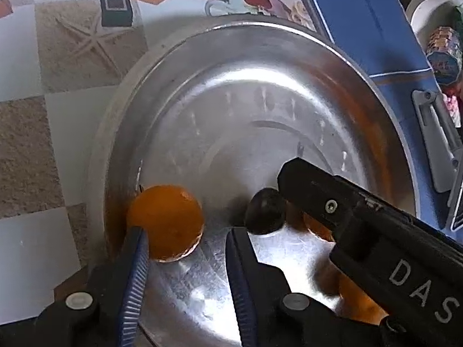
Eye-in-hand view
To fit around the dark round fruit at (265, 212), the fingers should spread 0.022m.
